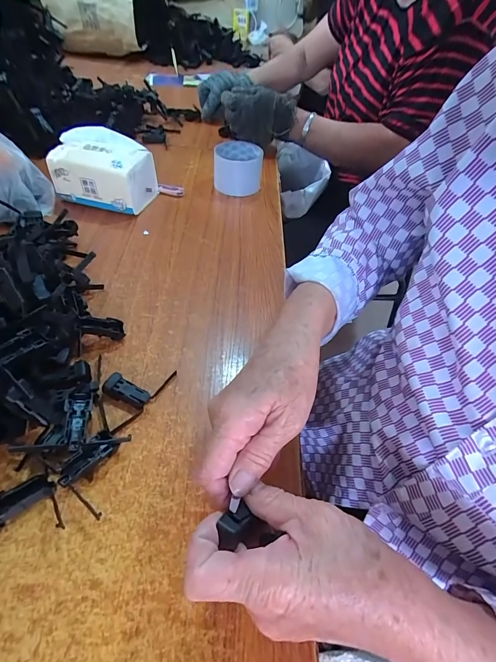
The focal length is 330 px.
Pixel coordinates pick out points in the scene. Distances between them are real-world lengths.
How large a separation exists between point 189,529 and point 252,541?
65 mm

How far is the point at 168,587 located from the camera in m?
0.232

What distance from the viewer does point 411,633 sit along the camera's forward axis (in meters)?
0.163

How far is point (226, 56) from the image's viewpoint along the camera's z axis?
117.7cm

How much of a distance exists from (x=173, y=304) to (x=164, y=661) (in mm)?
314

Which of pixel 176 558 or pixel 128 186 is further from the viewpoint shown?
pixel 128 186

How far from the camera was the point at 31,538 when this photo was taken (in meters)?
0.244

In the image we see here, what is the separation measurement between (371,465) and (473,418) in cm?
11.4

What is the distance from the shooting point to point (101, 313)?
0.391 m

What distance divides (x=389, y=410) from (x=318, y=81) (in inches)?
45.74

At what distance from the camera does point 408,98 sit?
1.887ft

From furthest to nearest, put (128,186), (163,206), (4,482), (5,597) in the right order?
(163,206) > (128,186) > (4,482) > (5,597)

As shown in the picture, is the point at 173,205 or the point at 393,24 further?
the point at 393,24

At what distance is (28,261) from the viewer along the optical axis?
343 mm

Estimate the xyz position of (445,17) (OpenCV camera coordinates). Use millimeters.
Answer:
(305, -485, 516)

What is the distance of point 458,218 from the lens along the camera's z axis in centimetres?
22.3

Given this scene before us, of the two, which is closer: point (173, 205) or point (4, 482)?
point (4, 482)

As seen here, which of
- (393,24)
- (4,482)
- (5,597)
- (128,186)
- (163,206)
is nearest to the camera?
(5,597)

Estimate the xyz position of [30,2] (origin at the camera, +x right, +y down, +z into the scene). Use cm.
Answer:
(-45.9, -69.4, 70.6)

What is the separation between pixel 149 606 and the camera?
0.735ft

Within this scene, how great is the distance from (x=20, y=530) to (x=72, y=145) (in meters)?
0.489

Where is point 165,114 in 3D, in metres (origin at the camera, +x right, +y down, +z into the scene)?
(-0.193, -0.503, 0.778)

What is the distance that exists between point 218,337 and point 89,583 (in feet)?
0.782
